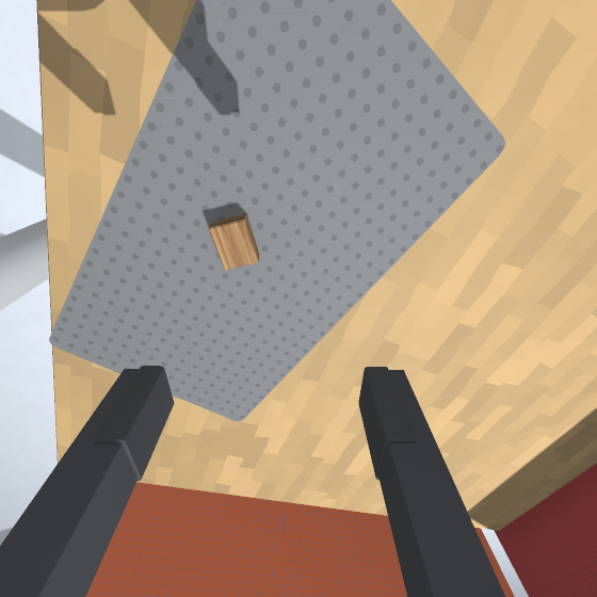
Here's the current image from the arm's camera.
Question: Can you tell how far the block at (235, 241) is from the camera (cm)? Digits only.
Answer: 26.3

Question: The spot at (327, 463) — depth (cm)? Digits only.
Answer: 48.1

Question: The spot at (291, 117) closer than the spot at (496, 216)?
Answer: Yes.

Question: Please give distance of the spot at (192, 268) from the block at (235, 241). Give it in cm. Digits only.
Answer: 6.3

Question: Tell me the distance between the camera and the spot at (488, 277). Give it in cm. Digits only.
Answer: 32.0

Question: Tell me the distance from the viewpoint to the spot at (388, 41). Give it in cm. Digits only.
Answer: 21.5

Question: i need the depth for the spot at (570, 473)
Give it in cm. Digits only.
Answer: 53.7

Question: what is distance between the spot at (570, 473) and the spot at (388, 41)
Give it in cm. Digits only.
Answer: 73.3

